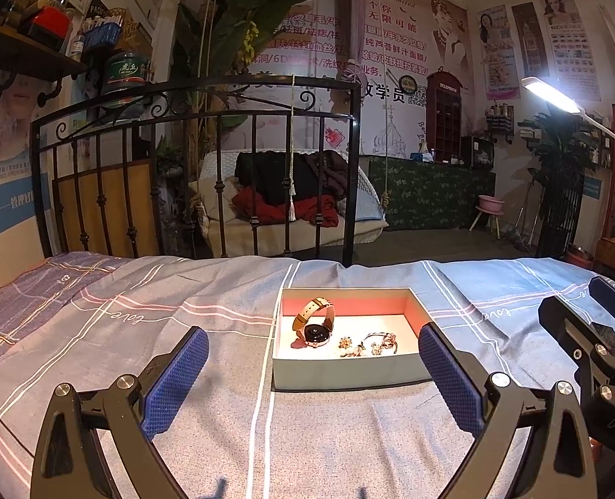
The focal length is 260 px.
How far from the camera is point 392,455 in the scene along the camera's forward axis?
0.553 feet

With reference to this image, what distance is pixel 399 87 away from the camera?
249.3cm

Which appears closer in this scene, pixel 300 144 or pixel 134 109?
pixel 134 109

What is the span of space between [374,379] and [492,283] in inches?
15.44

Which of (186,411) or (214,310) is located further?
(214,310)

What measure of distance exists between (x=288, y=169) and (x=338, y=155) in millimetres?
1113

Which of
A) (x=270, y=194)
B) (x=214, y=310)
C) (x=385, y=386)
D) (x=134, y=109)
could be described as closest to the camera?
(x=385, y=386)

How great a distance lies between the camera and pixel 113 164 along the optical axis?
0.701m

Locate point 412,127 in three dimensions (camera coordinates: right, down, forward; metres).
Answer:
(1.216, -1.438, 2.680)

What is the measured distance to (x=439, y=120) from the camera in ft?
8.615

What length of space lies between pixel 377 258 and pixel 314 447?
1.800m

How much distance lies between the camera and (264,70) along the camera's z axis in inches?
84.51

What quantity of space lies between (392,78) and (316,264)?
2.904 m

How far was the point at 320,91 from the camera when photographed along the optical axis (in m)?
2.363

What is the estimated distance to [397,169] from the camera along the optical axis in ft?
7.786

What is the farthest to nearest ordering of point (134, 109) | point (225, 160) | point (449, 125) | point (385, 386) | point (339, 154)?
point (449, 125), point (339, 154), point (225, 160), point (134, 109), point (385, 386)

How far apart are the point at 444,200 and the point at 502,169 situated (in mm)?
1109

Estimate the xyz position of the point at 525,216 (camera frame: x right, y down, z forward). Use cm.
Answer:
(247.0, -38.6, 223.2)

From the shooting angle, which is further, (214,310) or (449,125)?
(449,125)

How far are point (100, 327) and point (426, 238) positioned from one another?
2524 millimetres

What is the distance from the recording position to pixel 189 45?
1721mm

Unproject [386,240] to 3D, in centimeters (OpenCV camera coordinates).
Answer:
(69.4, -7.8, 226.8)

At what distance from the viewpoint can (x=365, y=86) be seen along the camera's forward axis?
7.117 ft
